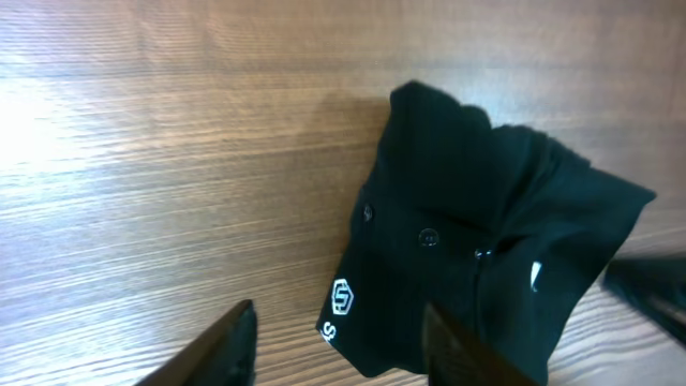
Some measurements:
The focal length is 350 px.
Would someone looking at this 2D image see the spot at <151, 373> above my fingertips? No.
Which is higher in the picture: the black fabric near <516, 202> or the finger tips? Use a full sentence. The black fabric near <516, 202> is higher in the picture.
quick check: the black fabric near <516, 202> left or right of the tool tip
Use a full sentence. To reach the black fabric near <516, 202>, the hand has to go right.
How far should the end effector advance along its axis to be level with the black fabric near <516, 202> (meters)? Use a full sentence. The black fabric near <516, 202> lies ahead of the gripper tips, along the gripper axis, by 0.115 m.
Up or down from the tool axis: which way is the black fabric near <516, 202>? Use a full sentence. To aim directly at the black fabric near <516, 202>, the end effector must shift, in its own frame, down.
